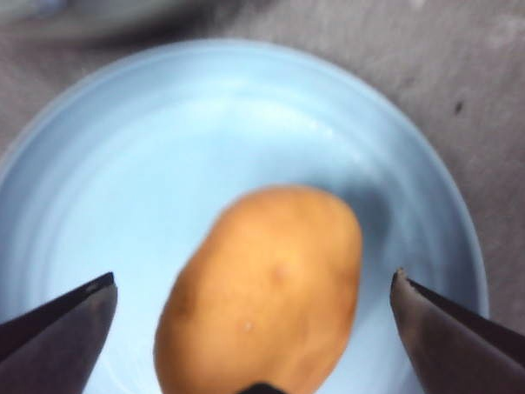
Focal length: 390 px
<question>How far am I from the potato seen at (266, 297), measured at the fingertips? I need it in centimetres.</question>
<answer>2.3</answer>
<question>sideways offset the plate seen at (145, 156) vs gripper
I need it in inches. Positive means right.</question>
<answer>-2.0</answer>
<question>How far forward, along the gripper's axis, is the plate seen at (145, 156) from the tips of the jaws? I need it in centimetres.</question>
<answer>5.9</answer>
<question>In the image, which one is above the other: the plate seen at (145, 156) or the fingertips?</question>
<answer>the plate seen at (145, 156)</answer>
